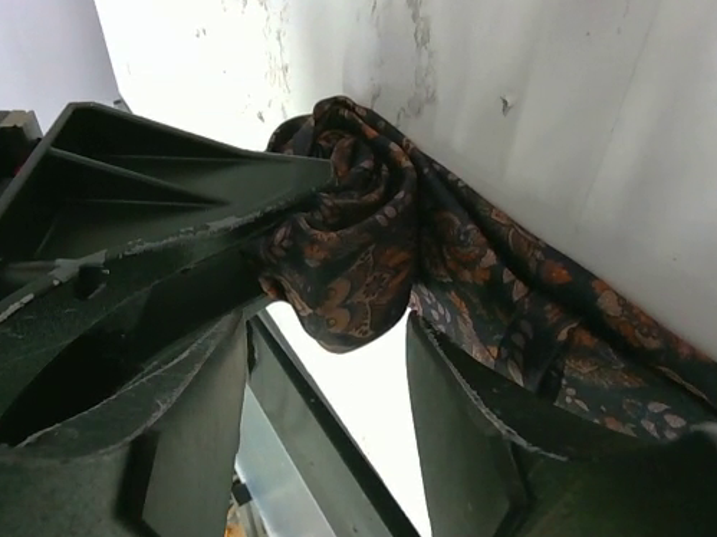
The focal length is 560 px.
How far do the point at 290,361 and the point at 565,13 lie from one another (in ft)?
1.063

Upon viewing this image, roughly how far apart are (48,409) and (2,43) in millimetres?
594

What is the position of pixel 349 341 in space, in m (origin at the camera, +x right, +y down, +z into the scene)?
(-0.003, 0.021, 0.163)

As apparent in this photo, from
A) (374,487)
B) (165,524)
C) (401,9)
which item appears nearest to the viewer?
(165,524)

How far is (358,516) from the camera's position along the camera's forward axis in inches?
14.35

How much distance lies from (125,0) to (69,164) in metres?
0.355

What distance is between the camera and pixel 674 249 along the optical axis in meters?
0.108

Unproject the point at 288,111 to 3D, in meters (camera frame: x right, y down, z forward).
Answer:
(-0.030, -0.068, 0.238)

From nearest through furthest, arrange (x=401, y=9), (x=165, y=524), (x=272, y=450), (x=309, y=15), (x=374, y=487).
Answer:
(x=165, y=524)
(x=401, y=9)
(x=309, y=15)
(x=374, y=487)
(x=272, y=450)

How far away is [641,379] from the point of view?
0.117 meters

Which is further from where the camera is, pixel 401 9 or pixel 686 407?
pixel 401 9

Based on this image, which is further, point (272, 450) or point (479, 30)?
point (272, 450)

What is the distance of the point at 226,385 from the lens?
0.394ft

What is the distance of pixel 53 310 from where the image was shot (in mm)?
118

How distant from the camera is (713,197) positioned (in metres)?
0.098

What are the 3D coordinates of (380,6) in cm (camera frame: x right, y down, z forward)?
(0.6, -7.5, 15.7)

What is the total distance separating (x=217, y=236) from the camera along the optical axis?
0.481 feet

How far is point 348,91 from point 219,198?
0.064 m

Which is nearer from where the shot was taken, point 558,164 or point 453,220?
point 558,164

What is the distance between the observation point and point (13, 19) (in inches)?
22.27

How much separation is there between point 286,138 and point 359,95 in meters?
0.028

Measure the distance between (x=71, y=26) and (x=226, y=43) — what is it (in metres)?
0.443

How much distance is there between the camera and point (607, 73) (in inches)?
4.17
